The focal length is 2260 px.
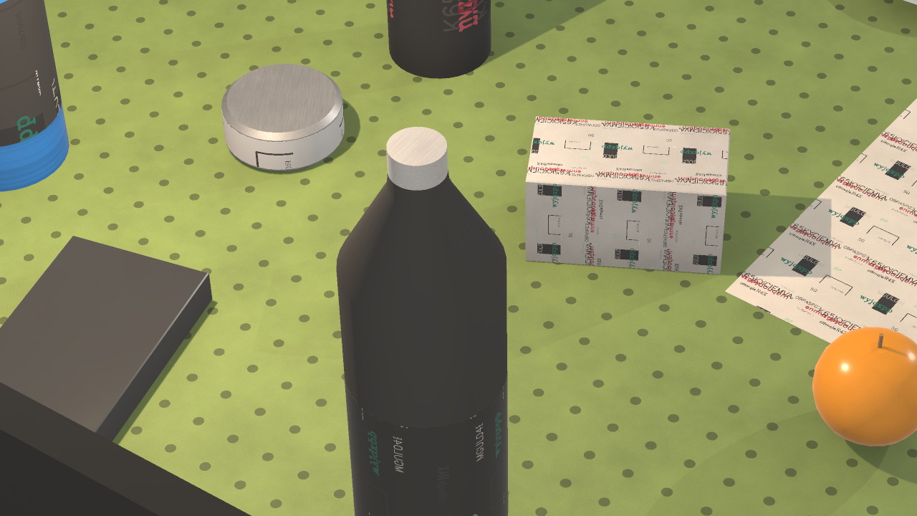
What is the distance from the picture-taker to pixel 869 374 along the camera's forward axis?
1.336m

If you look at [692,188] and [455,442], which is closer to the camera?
[455,442]

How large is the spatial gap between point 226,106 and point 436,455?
45.9cm

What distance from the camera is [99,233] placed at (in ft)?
5.033

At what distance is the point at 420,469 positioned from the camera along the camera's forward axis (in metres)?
1.207

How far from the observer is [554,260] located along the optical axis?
4.929 feet

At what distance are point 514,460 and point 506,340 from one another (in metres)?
0.198

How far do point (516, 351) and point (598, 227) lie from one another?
0.336 feet

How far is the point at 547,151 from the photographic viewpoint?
1479 millimetres

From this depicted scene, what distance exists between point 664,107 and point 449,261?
1.734 feet

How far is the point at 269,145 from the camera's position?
155.8cm

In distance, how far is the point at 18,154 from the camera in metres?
1.551

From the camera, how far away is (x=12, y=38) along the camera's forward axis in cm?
149.1

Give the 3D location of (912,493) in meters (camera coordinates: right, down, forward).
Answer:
(0.271, 0.141, 1.350)

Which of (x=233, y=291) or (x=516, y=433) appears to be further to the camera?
(x=233, y=291)

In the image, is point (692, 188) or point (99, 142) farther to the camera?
point (99, 142)

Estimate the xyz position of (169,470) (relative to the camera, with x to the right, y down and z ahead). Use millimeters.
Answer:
(-176, 129, 1375)
